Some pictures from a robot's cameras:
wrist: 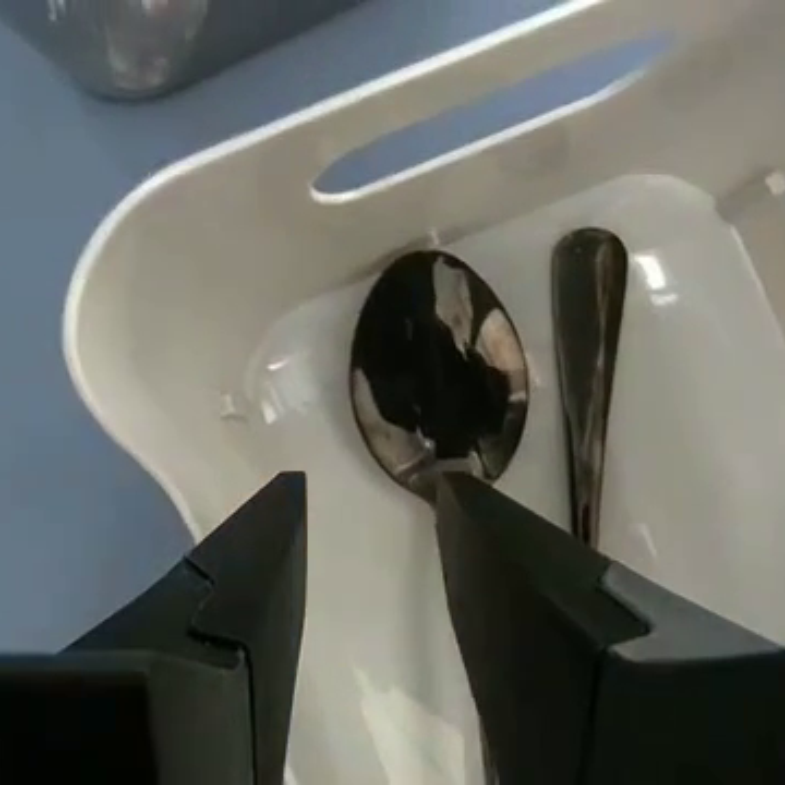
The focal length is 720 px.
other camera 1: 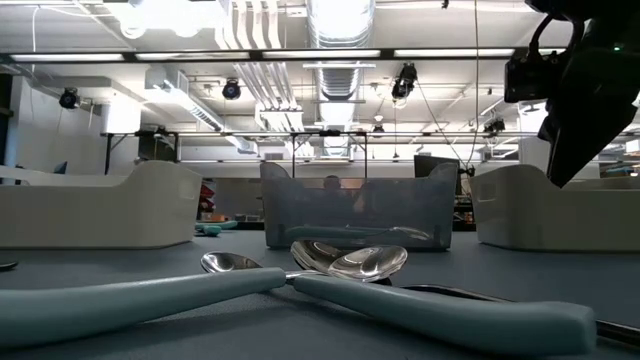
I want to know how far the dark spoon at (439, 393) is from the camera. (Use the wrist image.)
6.1 inches
